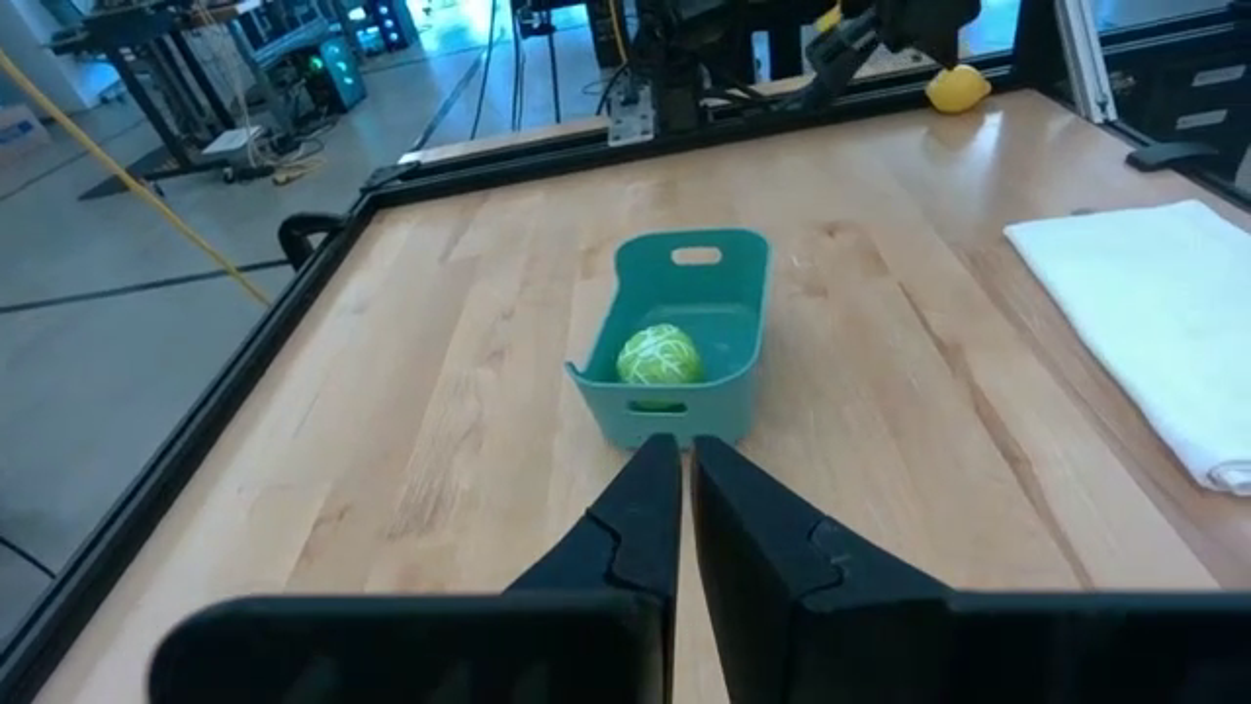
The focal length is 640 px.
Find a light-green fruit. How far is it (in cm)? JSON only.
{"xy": [657, 356], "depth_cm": 35.7}
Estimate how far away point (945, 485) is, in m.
0.303
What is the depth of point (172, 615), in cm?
33.1
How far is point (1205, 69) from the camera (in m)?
0.630
